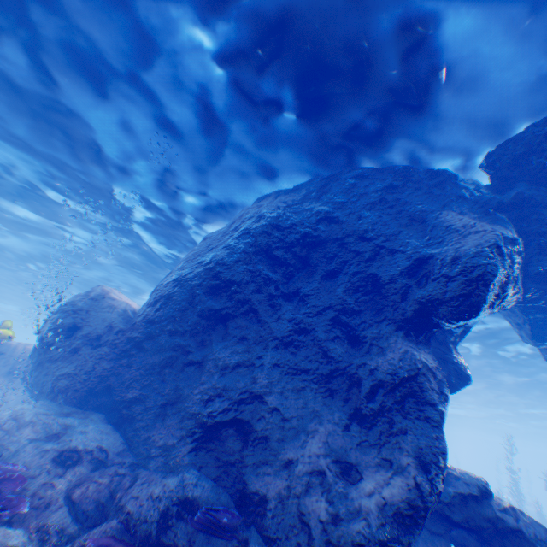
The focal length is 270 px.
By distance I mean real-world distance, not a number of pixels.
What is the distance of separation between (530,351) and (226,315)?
20.7 meters

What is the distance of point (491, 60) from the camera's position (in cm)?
573

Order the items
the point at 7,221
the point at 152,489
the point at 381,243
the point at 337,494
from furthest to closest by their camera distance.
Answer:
the point at 7,221 > the point at 381,243 > the point at 152,489 > the point at 337,494

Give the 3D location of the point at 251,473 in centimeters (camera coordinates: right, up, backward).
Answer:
(-44, -405, -553)

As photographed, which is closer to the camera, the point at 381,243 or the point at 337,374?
the point at 337,374

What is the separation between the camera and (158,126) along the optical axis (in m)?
8.59

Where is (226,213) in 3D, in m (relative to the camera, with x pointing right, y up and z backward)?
(-1.96, 2.54, -11.53)

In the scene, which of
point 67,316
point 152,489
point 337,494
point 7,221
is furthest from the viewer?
point 7,221

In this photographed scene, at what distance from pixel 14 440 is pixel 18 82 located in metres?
9.87

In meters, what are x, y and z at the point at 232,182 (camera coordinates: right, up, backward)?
(-1.48, 3.33, -9.99)

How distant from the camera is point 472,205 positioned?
7570 mm

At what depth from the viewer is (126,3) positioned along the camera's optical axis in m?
6.08

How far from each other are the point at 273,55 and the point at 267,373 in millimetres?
7514

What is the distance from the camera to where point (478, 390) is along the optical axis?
27578 millimetres

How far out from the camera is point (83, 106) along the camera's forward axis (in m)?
8.48

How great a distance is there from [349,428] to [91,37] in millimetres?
11027

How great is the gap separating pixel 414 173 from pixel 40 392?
1275 centimetres

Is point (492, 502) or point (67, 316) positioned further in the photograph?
point (67, 316)

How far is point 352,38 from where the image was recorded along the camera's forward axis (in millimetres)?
5844

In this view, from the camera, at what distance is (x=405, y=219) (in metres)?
7.73

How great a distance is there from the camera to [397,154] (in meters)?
7.88

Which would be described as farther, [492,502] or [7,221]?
[7,221]

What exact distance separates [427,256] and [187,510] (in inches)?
295
